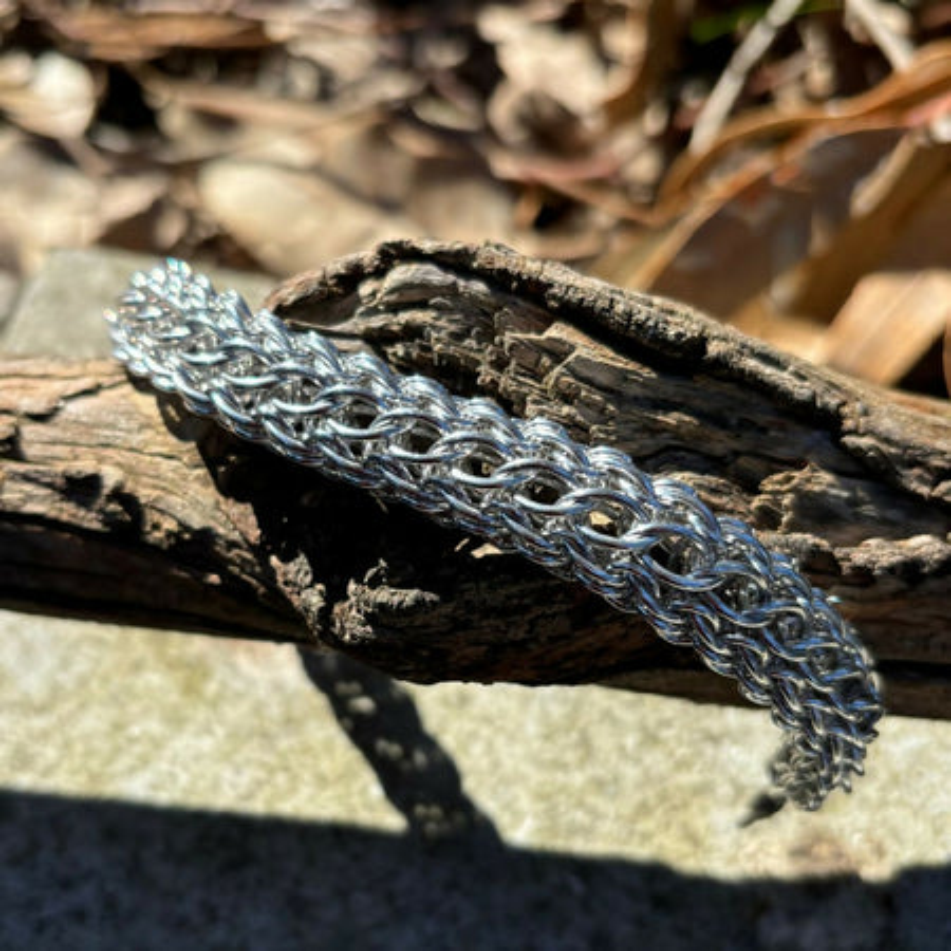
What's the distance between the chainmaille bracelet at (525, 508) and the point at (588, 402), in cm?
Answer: 1.4 centimeters
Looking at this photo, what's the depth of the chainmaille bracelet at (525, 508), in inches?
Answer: 7.6 inches
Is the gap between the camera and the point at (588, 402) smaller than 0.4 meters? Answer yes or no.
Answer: Yes
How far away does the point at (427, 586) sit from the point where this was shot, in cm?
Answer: 19.7 centimeters
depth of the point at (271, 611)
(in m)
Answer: 0.212 meters
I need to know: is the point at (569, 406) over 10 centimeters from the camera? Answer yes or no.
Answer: Yes
